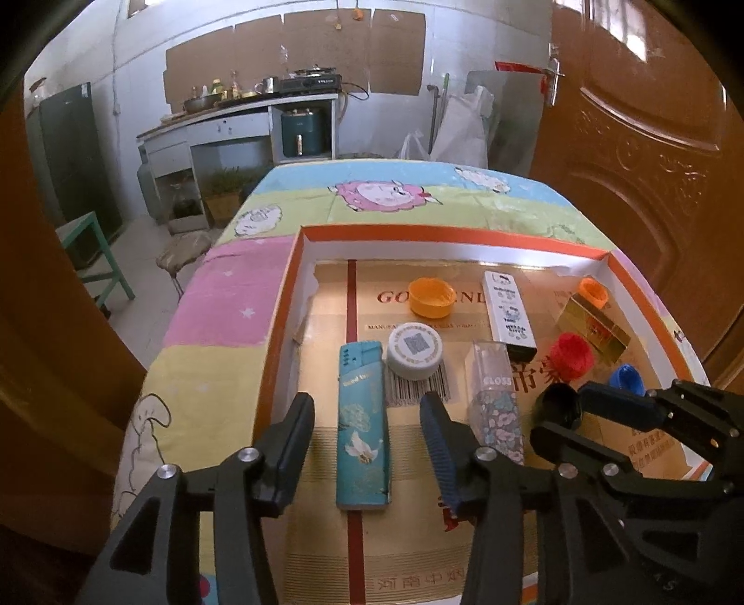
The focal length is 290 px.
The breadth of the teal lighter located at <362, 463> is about 2.1 centimeters.
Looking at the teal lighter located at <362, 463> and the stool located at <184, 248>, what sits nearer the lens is the teal lighter.
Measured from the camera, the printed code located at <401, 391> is 14.3 centimeters away.
